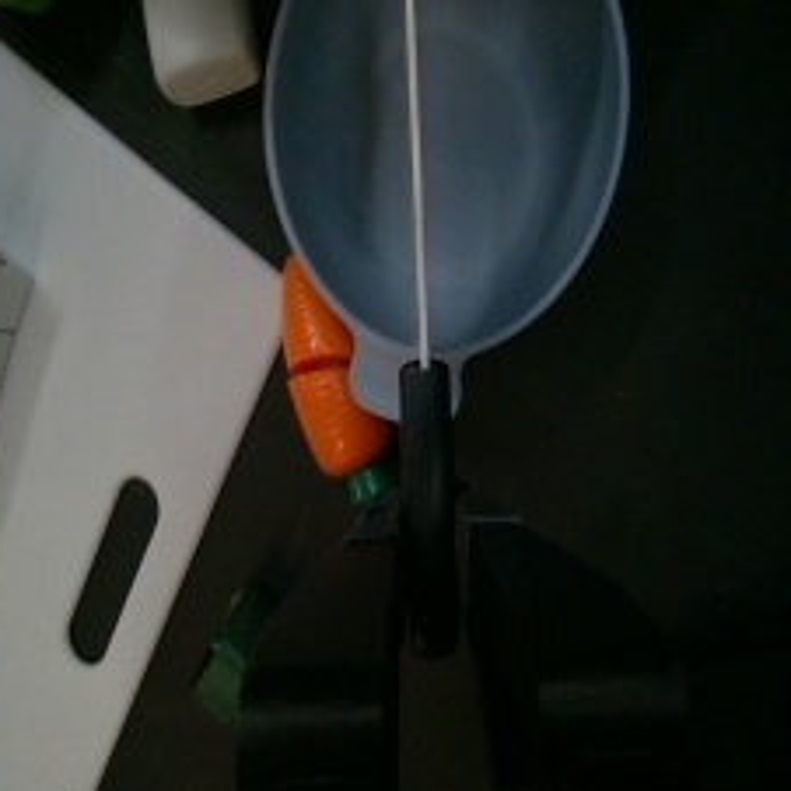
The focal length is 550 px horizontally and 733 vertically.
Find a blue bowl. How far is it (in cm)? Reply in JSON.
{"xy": [512, 159], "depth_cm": 22.4}
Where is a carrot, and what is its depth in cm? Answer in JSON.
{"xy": [327, 397], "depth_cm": 22.1}
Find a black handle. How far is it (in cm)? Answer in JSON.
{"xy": [418, 495], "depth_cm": 12.0}
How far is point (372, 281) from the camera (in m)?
0.220
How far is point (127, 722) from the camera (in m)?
0.277
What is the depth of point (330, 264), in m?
0.204
